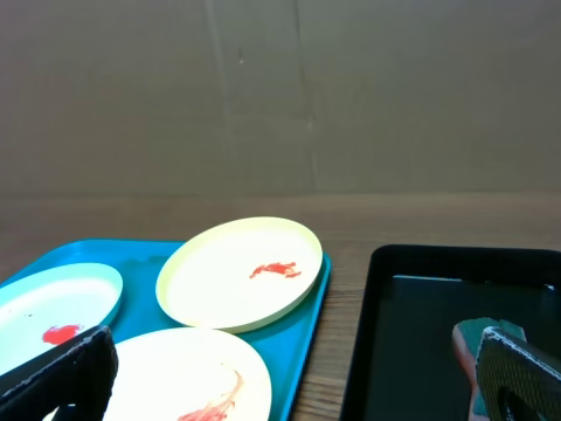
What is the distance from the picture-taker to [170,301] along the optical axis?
405 mm

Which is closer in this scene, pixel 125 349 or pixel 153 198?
pixel 125 349

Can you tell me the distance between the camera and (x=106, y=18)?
640 millimetres

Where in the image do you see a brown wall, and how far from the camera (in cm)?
(298, 94), 59.5 cm

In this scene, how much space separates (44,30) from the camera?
2.250 ft

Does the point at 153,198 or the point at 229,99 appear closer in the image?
the point at 229,99

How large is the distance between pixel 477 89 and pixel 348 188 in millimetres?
240

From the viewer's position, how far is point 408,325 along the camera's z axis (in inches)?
13.15

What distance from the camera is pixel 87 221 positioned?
27.02 inches

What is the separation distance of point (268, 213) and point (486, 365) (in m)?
0.525

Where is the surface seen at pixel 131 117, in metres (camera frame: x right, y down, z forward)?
(-0.274, -0.172, 0.707)

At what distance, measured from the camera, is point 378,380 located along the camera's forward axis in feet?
0.952

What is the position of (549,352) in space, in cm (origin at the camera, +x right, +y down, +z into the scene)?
(21.2, 11.2, 28.8)

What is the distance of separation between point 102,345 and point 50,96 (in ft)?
2.644

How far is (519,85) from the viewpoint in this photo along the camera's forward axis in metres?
0.498

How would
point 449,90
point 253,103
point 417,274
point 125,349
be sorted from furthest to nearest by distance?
point 253,103
point 449,90
point 417,274
point 125,349

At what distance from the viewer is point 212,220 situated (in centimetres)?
61.5

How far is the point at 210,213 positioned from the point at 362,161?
0.869 ft
